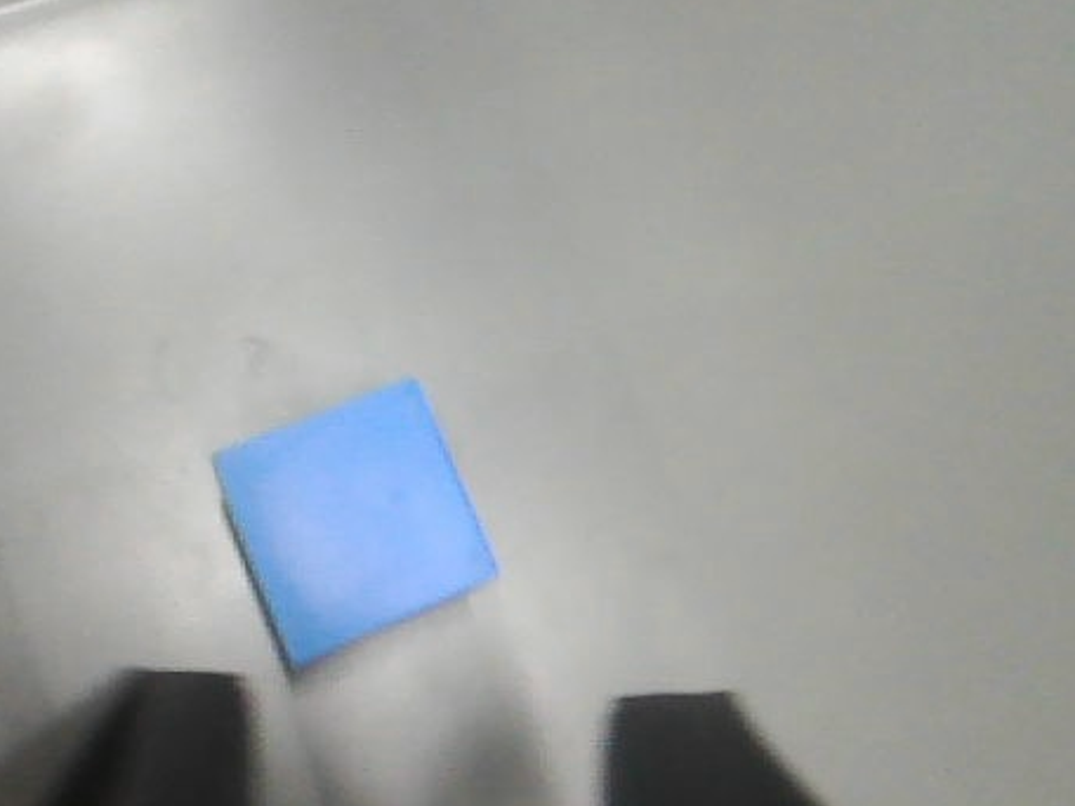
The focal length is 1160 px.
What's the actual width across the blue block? To grasp the blue block, the gripper must open about 0.036 m.
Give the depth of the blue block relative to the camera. The distance from the camera to the blue block is 0.182 m.
